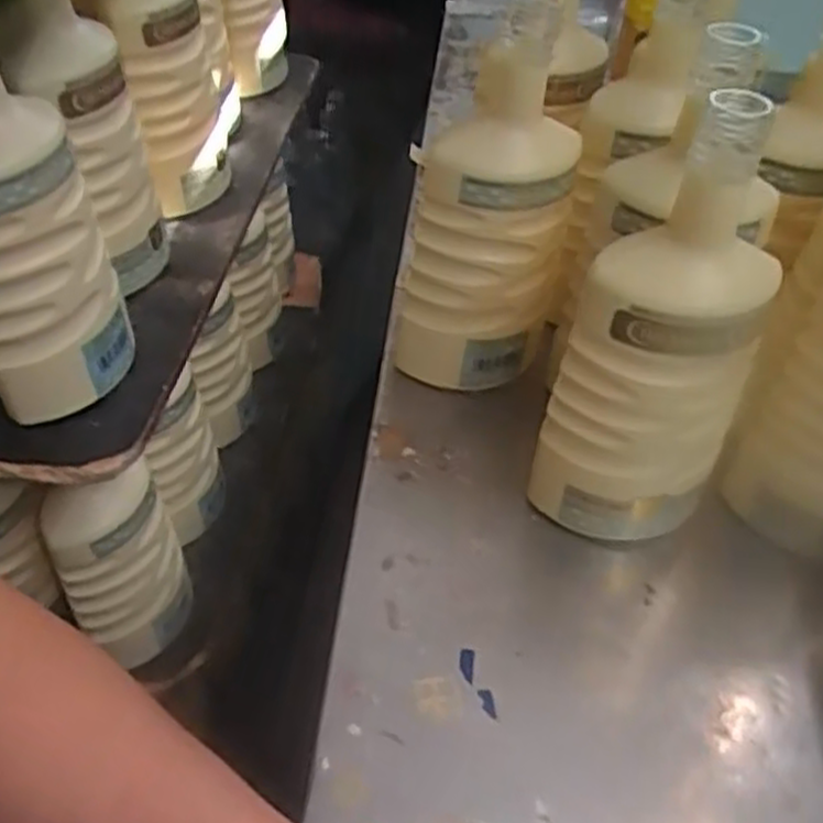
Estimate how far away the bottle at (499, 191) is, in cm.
53.5
